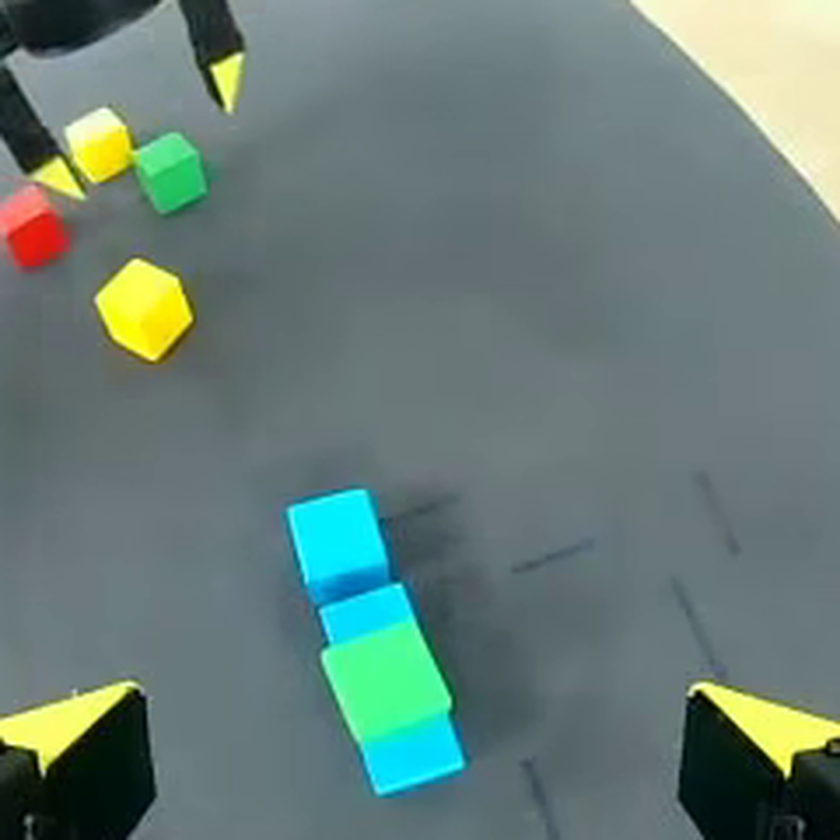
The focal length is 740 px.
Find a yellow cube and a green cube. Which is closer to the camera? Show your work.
Yellow cube: pixel (145, 306), depth ≈ 30.8 cm
Green cube: pixel (386, 673), depth ≈ 20.5 cm
Depths: 20.5 < 30.8
Closer to the camera: green cube
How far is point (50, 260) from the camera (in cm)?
36.3
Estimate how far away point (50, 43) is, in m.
0.21
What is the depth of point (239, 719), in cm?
25.1
